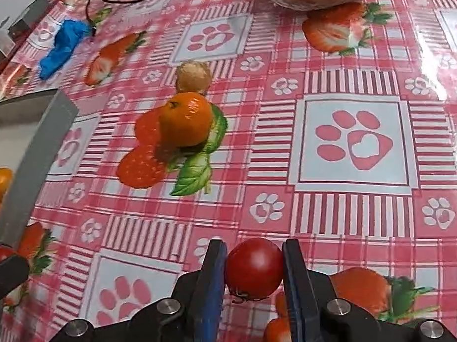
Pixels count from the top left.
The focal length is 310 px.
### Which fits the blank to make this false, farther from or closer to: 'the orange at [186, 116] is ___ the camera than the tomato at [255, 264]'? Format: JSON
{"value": "closer to"}

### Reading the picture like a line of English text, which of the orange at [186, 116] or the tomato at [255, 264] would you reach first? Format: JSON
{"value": "the orange"}

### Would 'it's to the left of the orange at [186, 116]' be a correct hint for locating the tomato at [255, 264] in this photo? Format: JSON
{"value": "no"}

